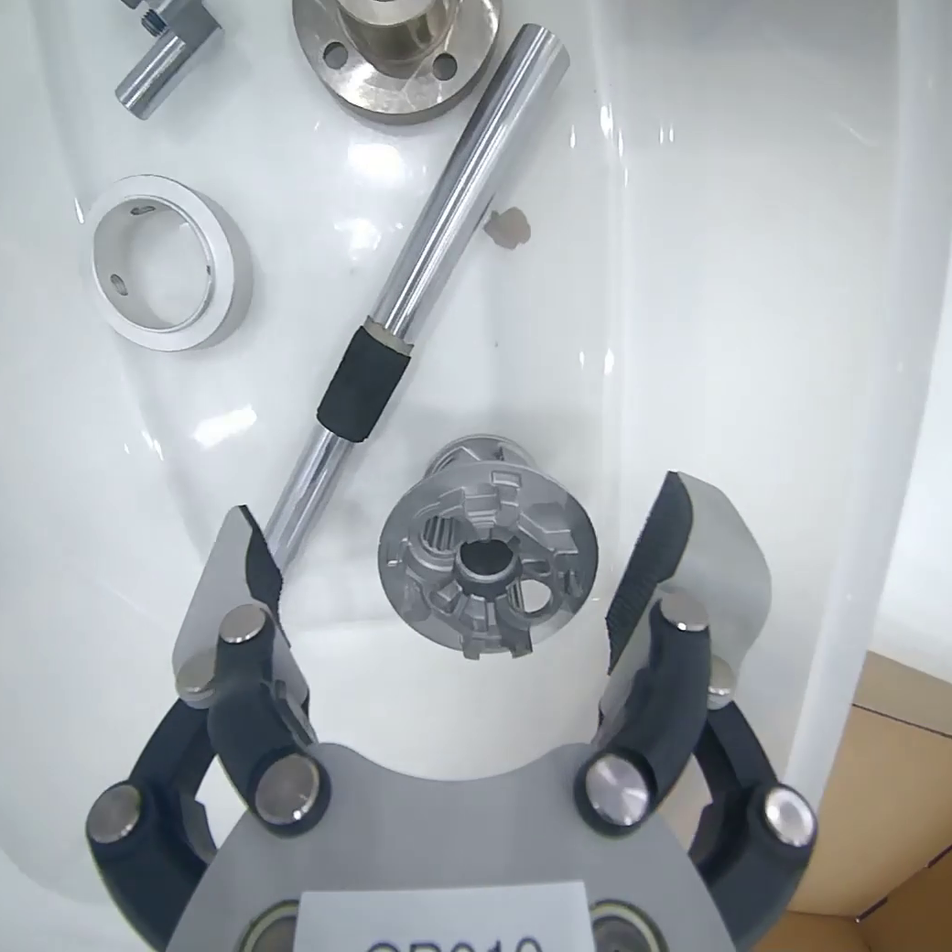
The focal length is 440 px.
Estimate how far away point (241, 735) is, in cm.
6.4
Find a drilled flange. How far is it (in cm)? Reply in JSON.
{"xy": [399, 54], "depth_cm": 11.7}
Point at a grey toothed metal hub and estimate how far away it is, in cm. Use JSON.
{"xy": [484, 554], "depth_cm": 12.0}
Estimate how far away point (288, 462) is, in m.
0.169
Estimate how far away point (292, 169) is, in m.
0.135
